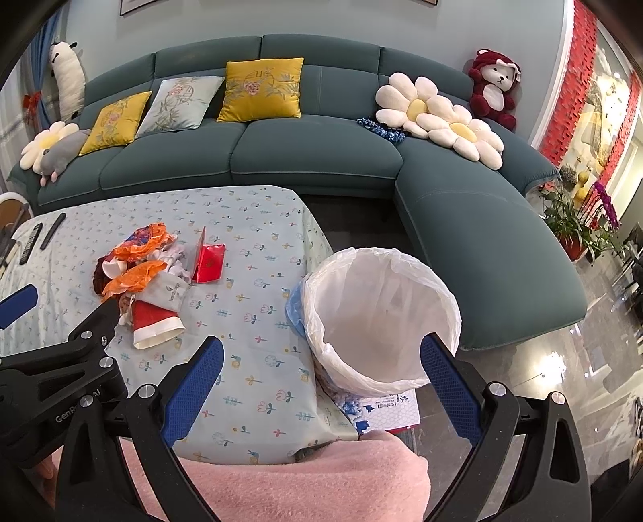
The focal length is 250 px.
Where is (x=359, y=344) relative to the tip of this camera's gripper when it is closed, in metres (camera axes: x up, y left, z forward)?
(-0.128, -0.079, 0.408)

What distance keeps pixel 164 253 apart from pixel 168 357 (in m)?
0.189

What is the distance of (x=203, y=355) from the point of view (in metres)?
0.093

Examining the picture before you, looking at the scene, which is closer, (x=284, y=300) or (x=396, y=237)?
(x=284, y=300)

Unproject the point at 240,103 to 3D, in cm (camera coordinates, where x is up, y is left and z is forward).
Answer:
(82.8, 40.9, 98.7)

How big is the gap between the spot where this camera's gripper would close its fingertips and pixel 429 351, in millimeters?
54

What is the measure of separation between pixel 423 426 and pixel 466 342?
0.357 metres

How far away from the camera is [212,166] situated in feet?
2.789

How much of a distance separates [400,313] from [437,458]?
1.866ft

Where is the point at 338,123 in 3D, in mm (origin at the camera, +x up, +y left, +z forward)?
(701, -76, 1048)

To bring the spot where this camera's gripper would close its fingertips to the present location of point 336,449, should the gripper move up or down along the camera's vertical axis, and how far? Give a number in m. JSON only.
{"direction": "down", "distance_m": 0.175}

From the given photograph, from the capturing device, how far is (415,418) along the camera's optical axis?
19.37 inches

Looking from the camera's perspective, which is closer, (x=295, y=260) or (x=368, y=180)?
(x=295, y=260)

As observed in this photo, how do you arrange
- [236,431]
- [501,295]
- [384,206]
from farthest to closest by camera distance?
[384,206]
[501,295]
[236,431]

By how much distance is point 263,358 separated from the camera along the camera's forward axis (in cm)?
32.4

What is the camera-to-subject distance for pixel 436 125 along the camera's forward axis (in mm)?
1077

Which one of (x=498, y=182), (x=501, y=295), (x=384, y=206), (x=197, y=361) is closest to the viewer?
(x=197, y=361)

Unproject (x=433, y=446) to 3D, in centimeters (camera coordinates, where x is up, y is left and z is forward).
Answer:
(-57.0, -35.6, 60.2)

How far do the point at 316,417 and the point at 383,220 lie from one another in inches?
43.58

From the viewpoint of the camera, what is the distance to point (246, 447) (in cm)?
24.1

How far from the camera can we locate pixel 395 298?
1.576ft

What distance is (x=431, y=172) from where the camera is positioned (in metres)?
0.839

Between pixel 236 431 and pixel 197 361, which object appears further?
pixel 236 431

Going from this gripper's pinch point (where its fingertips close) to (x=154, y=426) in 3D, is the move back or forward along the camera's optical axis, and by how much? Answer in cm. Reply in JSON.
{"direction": "back", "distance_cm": 7.8}

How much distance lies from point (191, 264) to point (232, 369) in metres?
0.216

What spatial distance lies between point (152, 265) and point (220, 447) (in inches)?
10.56

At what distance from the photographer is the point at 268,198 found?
557mm
